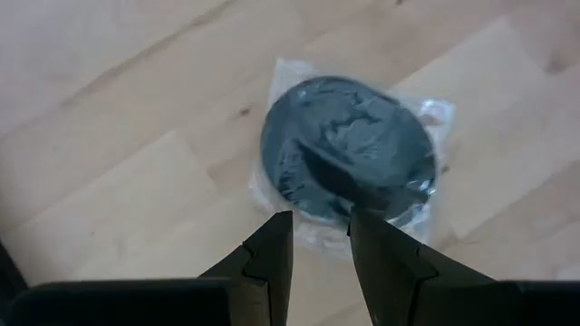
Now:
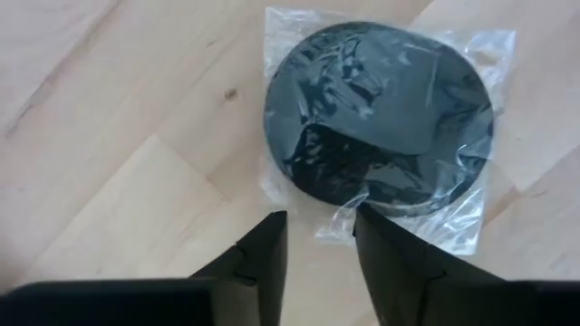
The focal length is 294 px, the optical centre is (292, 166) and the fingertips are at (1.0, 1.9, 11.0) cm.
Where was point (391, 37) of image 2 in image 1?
[363, 92]
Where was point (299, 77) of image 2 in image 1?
[294, 109]
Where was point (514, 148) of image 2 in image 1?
[455, 200]
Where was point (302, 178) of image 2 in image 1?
[285, 187]
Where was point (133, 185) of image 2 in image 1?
[147, 166]
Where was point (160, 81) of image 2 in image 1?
[192, 92]
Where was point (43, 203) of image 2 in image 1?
[67, 164]
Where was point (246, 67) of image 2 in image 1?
[259, 95]
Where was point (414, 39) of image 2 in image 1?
[378, 96]
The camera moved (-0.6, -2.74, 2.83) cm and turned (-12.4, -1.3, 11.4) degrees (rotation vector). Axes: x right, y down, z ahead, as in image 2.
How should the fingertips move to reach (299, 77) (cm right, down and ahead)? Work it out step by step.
Match in image 1: (294, 109)
Lens distortion: small
Corrected for the turn = (294, 109) rotated by (12.4, 1.3, -11.4) degrees = (282, 40)
Parallax in y = 40 − 77 = -37 px
Pixels from centre = 40 − 166 = -126 px
Depth = (focal length × move down − pixels from centre × move ahead) / parallax = (294 × (-2.74) − (-126) × 2.83) / (-37) = (-805.56 − (-356.58)) / (-37) = -448.98 / (-37) = 12.1 cm
Right of the camera = (x − centre x) × depth / focal length = (299 − 292) × 12.1 / 294 = 0.3 cm
Down from the camera = (y − centre y) × depth / focal length = (77 − 166) × 12.1 / 294 = -3.7 cm
Offset = (right, down, depth) − fingertips = (0.3, -3.7, 12.1) − (1.0, 1.9, 11.0) = (-0.7, -5.6, 1.1) cm
Is that point where the fingertips would close? no
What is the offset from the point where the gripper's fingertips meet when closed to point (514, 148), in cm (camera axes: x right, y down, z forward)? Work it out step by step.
Match in image 1: (455, 200)
Lens distortion: small
Corrected for the turn = (455, 200) rotated by (12.4, 1.3, -11.4) degrees = (463, 102)
Parallax in x = 463 − 514 = -51 px
Pixels from centre = 463 − 292 = 171 px
Depth = (focal length × move right − pixels from centre × move ahead) / parallax = (294 × (-0.6) − 171 × 2.83) / (-51) = (-176.4 − 483.93) / (-51) = -660.33 / (-51) = 12.9 cm
Right of the camera ≈ 9.9 cm
Down from the camera ≈ -0.8 cm
Offset = (right, down, depth) − fingertips = (9.9, -0.8, 12.9) − (1.0, 1.9, 11.0) = (8.9, -2.7, 1.9) cm
Is that point where the fingertips would close? no
